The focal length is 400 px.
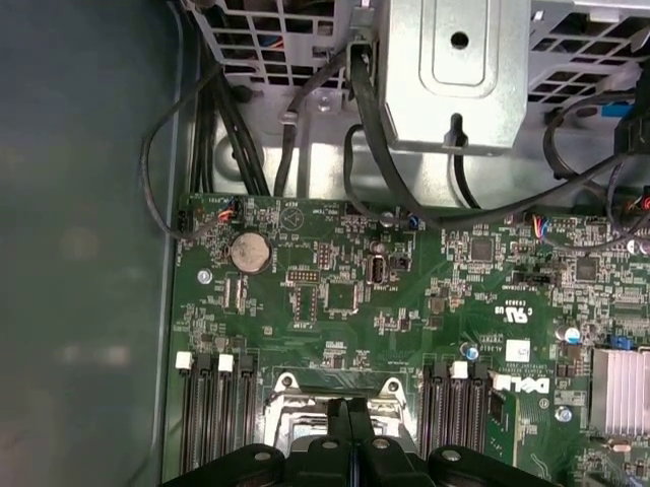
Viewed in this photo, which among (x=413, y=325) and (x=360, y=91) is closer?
(x=360, y=91)

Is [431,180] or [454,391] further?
[431,180]

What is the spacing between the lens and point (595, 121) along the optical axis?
0.23 m

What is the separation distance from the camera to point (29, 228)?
0.341 ft

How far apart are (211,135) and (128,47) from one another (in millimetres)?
79

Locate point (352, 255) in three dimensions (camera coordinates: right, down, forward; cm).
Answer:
(1.6, 0.3, 21.5)

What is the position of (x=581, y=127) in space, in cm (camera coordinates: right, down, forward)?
(15.2, -7.2, 23.5)

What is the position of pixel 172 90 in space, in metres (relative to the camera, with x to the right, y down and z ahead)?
(-0.076, -0.079, 0.199)

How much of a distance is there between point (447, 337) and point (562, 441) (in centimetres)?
8.5

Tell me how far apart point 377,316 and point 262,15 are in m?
0.15

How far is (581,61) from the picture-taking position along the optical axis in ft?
0.58

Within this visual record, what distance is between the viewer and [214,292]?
8.36 inches

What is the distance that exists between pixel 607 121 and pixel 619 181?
0.04m

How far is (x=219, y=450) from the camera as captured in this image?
0.682 ft

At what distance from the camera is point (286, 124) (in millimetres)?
227

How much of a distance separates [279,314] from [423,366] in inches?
3.19

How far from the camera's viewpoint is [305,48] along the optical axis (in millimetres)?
181

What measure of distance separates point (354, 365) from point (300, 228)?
0.08 m

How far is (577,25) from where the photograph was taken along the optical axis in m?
0.15

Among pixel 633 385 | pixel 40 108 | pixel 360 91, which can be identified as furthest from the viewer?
pixel 633 385

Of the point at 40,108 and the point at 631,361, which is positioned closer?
the point at 40,108

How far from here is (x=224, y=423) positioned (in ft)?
0.68

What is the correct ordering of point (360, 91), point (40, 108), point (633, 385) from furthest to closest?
point (633, 385)
point (360, 91)
point (40, 108)
